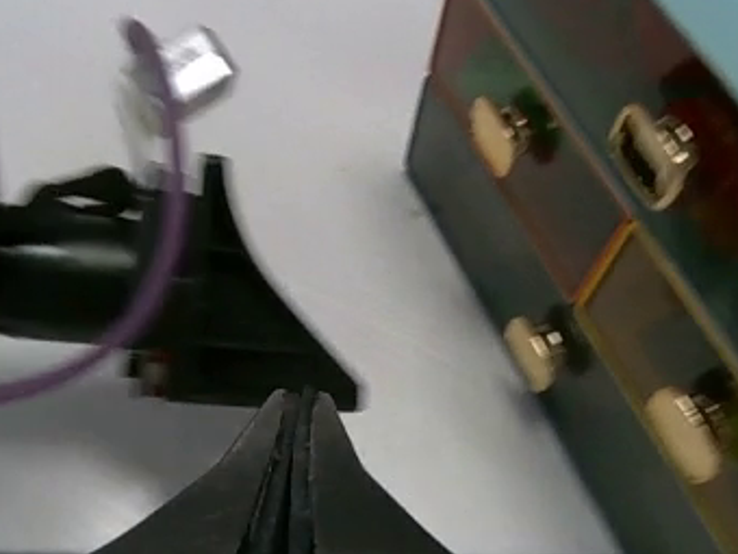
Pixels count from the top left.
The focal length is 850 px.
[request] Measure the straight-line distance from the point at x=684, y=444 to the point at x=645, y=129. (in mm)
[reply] Around 124 mm
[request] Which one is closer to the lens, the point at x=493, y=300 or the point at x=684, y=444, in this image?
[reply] The point at x=684, y=444
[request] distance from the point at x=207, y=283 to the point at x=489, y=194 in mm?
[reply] Around 181 mm
